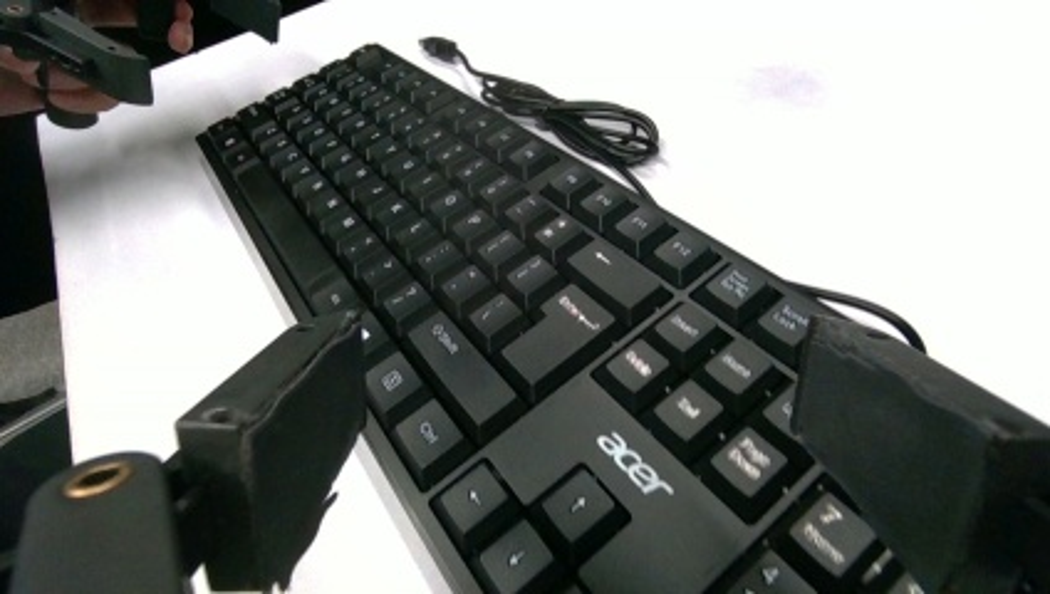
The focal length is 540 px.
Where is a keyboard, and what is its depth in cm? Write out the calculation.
Pixel: (580, 340)
Edge pixels: (379, 461), (744, 256)
Size in pixels = √((744 − 379)² + (461 − 256)²) = 419 px
Real size ≈ 12.9 cm
Depth = focal length × real size ÷ size in pixels = 540 × 12.9 ÷ 419 = 16.6 cm
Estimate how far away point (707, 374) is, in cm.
14.6
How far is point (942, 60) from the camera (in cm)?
24.9
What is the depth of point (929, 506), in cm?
6.6
